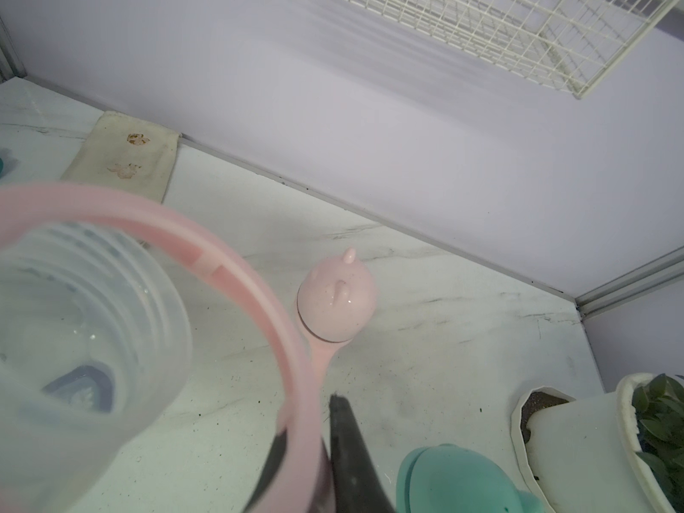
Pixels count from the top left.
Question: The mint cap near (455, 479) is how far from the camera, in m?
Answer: Depth: 0.199 m.

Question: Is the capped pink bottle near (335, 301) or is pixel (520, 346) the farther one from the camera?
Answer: It's pixel (520, 346).

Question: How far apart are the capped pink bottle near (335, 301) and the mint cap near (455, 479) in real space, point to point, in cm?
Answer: Roughly 13.3 cm in a straight line.

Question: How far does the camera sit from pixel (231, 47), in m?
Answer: That's 0.397 m.

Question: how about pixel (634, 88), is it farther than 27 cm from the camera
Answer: yes

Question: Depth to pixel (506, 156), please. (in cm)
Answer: About 46.0 cm.

